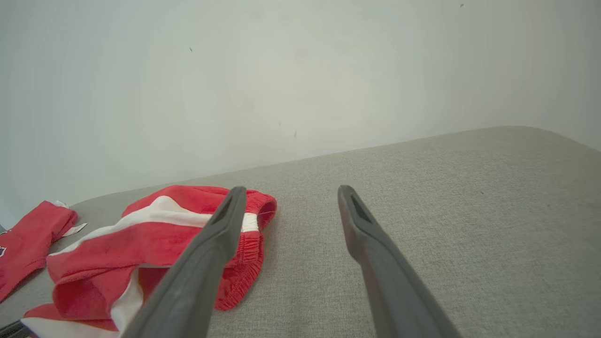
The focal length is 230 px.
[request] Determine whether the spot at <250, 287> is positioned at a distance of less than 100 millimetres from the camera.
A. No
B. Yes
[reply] A.
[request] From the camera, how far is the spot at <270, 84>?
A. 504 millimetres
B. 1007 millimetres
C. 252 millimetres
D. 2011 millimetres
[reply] A.
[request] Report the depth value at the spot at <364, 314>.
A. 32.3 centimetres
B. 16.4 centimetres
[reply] B.
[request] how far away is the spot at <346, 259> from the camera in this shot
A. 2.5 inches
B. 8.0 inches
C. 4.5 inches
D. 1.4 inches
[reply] B.
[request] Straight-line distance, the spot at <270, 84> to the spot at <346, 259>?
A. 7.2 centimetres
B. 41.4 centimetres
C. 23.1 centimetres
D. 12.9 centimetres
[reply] B.
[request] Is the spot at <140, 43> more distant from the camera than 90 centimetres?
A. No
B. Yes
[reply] A.
